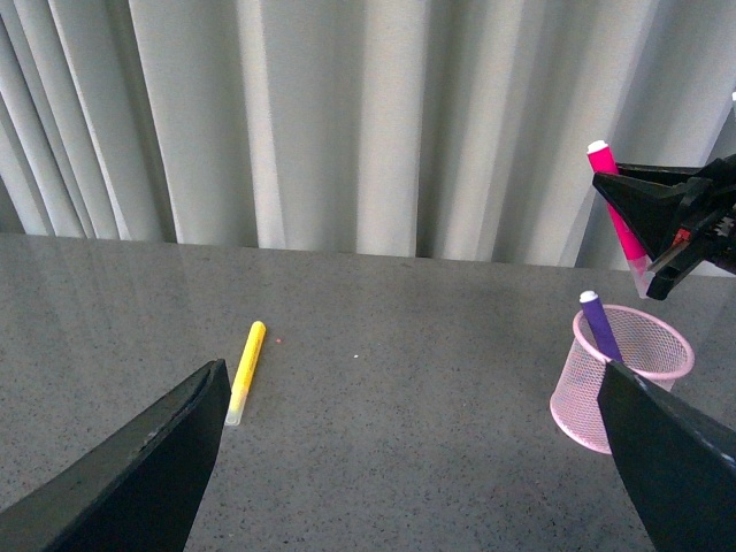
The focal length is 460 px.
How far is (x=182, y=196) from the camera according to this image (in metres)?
0.625

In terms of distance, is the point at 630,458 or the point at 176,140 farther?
the point at 176,140

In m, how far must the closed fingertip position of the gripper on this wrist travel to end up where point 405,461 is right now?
0.298

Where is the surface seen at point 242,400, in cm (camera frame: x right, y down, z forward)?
(-11.3, 10.6, 41.2)

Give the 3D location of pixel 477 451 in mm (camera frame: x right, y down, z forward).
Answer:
(92, 141, 384)

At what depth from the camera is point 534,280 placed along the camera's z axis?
0.640 m

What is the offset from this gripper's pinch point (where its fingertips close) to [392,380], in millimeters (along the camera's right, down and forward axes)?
(15, 74, 350)

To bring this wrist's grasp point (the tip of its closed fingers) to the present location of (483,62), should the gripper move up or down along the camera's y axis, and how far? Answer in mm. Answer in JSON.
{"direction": "up", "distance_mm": 276}

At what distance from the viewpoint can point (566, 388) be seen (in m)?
0.397

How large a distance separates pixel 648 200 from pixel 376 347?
29.2cm

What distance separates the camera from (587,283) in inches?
25.01

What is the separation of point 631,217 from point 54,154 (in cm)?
67.4

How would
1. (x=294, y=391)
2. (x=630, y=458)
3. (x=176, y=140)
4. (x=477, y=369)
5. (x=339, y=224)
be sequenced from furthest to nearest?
1. (x=339, y=224)
2. (x=176, y=140)
3. (x=477, y=369)
4. (x=294, y=391)
5. (x=630, y=458)

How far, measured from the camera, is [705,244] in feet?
0.905

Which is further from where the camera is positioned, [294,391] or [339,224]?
[339,224]

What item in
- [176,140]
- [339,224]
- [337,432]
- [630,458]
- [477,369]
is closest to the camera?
[630,458]

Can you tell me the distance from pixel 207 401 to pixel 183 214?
2.007 feet

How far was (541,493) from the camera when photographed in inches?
13.85

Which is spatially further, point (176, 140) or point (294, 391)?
point (176, 140)

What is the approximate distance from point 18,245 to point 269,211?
375 millimetres

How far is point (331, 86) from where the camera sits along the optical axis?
57.0 cm

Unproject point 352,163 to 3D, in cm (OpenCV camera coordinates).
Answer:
(-2.2, -16.5, 63.5)

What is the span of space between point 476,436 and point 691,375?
0.261 m

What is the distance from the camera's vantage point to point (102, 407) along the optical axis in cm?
40.7

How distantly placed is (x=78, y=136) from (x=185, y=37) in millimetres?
191

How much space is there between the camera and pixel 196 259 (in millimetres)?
644

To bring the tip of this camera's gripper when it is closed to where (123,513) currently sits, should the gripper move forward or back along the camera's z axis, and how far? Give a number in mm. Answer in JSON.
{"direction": "back", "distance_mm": 37}
